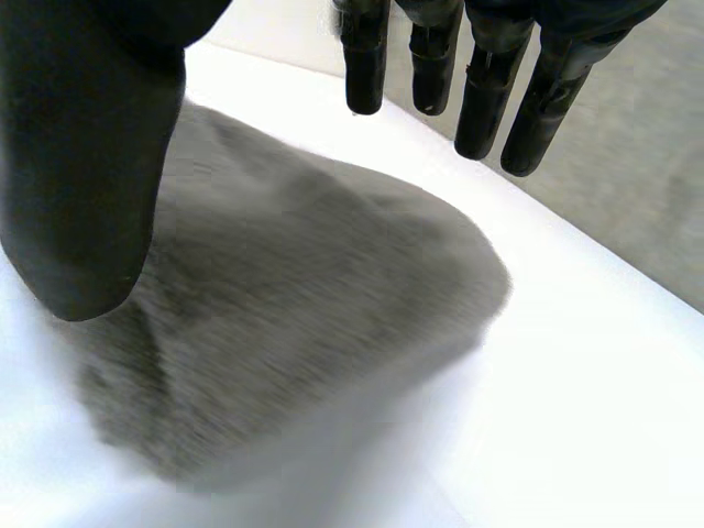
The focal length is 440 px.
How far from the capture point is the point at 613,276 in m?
0.539

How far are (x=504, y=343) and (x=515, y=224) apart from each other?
22.1 cm

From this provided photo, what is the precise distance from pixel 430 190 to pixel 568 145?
0.776ft

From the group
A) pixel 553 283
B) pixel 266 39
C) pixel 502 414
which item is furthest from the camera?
pixel 266 39

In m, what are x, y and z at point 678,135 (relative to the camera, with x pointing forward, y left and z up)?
(0.538, -0.414, 0.156)

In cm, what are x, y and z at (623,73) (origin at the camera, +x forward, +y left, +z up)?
(57.3, -36.8, 25.0)

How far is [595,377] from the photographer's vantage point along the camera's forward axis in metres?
0.393

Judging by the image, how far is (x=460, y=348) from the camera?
1.228 feet

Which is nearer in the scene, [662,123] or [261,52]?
[662,123]

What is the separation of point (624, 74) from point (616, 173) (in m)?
0.130

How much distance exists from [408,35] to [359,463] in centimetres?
77.3

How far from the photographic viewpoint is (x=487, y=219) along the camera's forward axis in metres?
0.552

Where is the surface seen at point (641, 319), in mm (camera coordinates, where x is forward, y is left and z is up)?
(482, -330, -66)

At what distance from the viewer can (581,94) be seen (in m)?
0.612

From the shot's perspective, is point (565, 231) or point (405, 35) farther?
point (405, 35)

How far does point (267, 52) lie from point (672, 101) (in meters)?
0.618

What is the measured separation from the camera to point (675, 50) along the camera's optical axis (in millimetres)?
532

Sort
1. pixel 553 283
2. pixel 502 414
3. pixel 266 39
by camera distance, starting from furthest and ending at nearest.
1. pixel 266 39
2. pixel 553 283
3. pixel 502 414

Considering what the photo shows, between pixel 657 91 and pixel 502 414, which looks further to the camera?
pixel 657 91

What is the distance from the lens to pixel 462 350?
375 millimetres

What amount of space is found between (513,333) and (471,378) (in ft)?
0.257

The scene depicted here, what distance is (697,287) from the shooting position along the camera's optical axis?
0.541 metres

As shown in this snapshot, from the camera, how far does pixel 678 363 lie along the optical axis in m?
0.438
